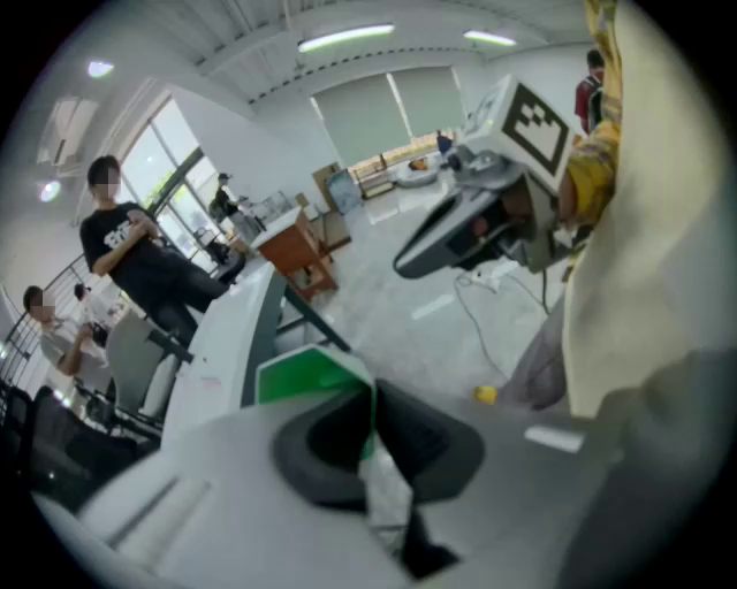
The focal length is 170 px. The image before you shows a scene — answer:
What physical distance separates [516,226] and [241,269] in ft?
5.48

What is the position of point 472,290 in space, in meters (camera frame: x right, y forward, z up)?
(0.735, 1.138, 0.030)

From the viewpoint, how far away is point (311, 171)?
315.4cm

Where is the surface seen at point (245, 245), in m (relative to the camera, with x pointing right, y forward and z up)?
(-2.562, 3.064, 1.015)

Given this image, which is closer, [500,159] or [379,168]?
[500,159]

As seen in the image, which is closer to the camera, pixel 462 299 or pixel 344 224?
pixel 462 299

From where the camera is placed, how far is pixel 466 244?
12.6 centimetres

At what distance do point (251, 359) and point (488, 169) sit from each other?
539 mm

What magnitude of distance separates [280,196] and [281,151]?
971 mm

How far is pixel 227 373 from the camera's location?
31.0 cm

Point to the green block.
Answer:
[302, 374]

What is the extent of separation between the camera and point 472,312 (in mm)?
1032

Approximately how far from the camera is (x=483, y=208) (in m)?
0.11

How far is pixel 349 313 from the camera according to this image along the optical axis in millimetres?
1424

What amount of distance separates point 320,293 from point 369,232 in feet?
3.73

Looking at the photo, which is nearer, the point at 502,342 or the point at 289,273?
the point at 502,342

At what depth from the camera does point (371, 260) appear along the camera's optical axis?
6.019ft

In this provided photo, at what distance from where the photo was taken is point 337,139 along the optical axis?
2.89 meters
